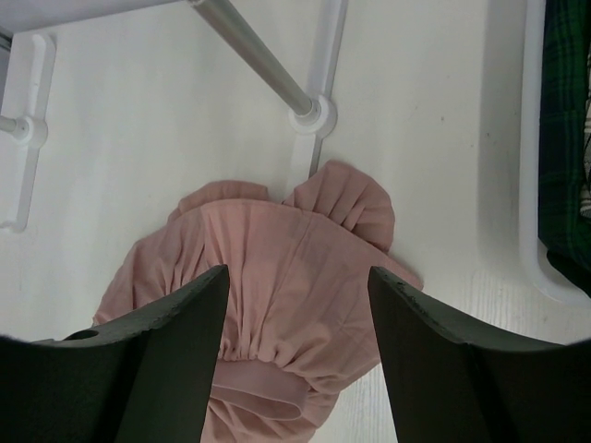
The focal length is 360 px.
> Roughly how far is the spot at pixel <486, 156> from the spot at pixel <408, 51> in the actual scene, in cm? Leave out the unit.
17
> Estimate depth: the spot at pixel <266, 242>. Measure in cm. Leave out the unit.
42
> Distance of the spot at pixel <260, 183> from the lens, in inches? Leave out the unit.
20
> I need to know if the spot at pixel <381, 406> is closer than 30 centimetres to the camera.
no
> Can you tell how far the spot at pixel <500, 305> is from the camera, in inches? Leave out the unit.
16
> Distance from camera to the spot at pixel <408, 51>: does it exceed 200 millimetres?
yes
